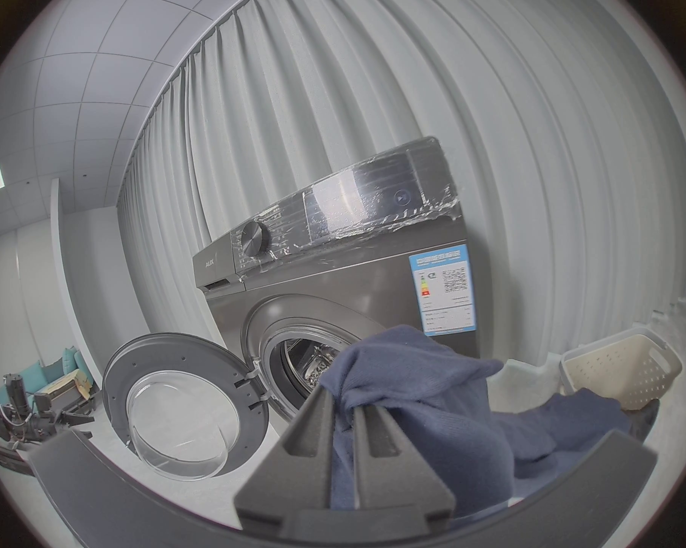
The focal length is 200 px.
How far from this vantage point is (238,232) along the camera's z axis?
1.105 feet

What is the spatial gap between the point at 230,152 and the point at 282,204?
1005 millimetres

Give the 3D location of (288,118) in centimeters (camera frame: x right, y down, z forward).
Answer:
(-24.2, -70.8, 73.1)

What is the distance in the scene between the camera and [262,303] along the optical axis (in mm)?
365

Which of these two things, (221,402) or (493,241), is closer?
(221,402)

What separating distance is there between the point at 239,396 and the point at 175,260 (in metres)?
1.666

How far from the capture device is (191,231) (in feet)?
3.907

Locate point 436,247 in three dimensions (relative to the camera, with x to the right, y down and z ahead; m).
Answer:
(0.105, -0.030, 0.210)

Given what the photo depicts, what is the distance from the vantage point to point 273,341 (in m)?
0.378

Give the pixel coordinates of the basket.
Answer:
(619,365)

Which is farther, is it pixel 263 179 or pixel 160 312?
pixel 160 312

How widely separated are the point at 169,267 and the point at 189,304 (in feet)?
1.427

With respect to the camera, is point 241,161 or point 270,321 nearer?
point 270,321

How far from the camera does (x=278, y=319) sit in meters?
0.365

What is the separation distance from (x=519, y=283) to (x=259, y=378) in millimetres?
987

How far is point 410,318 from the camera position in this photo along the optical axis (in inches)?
9.63

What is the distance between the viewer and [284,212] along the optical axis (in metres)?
0.281

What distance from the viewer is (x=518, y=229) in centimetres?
58.8
